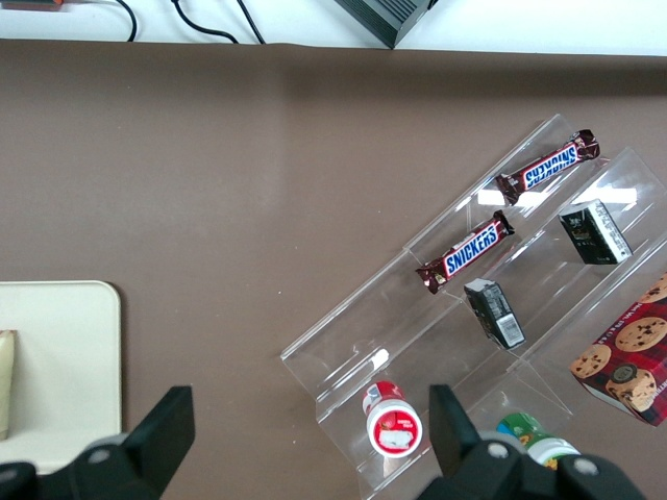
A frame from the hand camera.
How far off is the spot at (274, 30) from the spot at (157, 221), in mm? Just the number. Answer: 326
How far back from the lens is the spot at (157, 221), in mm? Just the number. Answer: 599
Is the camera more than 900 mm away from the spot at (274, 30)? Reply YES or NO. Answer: NO
